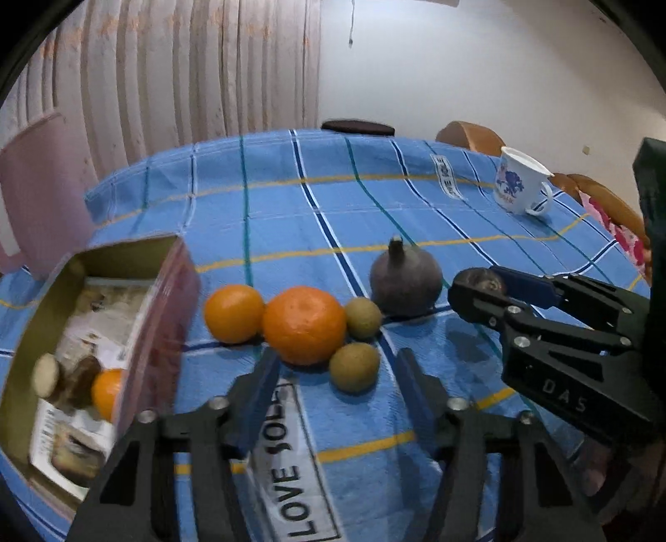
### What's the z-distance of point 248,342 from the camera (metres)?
~0.152 metres.

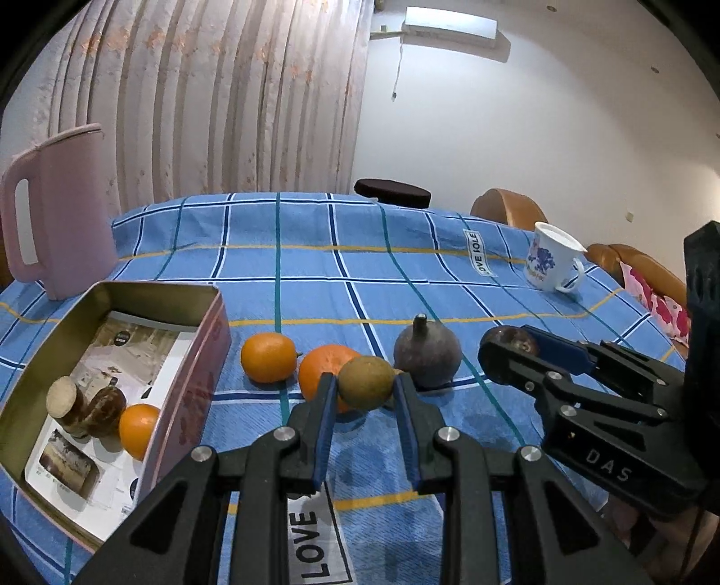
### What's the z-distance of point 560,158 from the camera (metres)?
~1.754 metres.

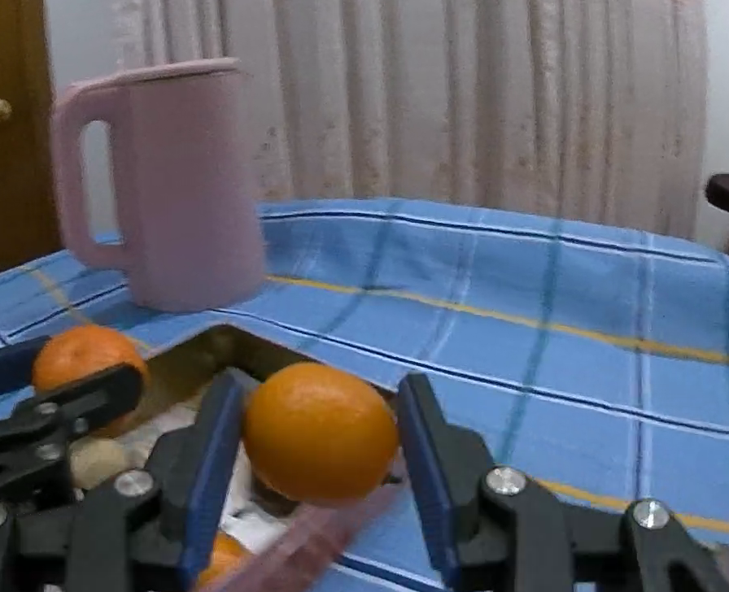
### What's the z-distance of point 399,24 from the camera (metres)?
~1.136 metres.

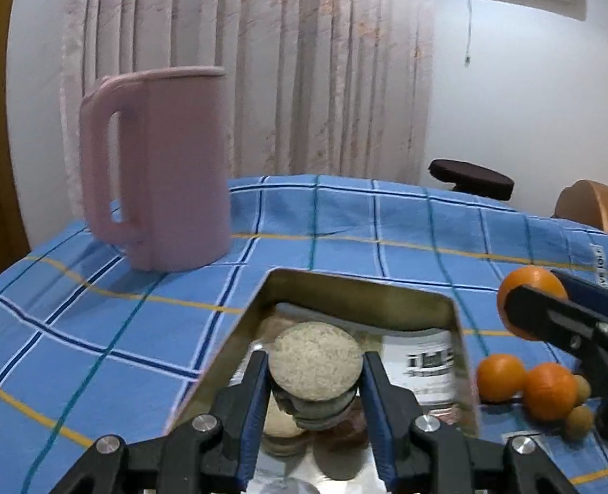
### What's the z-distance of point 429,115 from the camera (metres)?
~2.382 metres.

